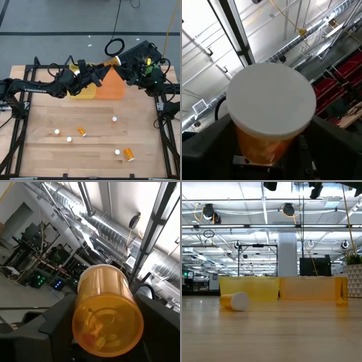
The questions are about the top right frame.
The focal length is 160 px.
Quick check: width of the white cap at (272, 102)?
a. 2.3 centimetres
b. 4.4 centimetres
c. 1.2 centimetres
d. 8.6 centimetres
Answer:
b
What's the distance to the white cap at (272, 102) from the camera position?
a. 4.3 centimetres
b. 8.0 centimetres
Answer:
b
